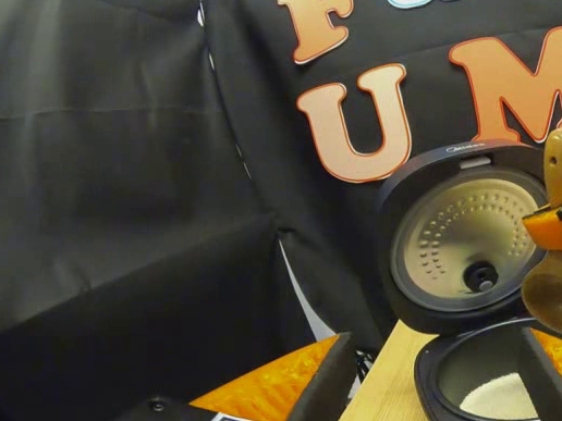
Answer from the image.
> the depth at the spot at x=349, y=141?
89 cm or so.
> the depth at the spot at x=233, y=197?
103 cm or so.
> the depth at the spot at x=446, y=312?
38 cm or so.
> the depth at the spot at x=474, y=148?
29 cm or so.
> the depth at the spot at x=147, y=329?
70 cm or so.
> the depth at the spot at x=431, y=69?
70 cm or so.
